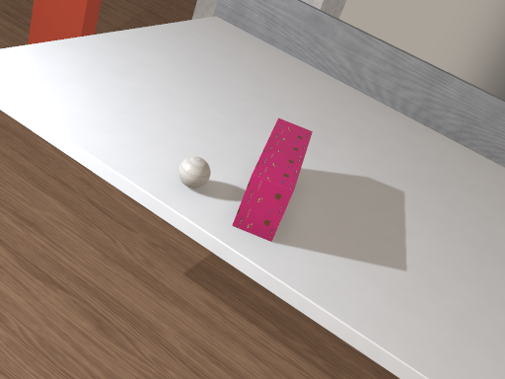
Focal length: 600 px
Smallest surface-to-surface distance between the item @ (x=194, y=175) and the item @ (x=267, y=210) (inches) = 2.8
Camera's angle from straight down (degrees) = 60
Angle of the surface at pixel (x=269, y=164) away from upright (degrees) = 90
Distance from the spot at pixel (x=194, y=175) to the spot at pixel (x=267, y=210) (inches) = 5.8
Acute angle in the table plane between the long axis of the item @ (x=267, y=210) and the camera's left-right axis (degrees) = 78
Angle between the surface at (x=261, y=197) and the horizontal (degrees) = 90
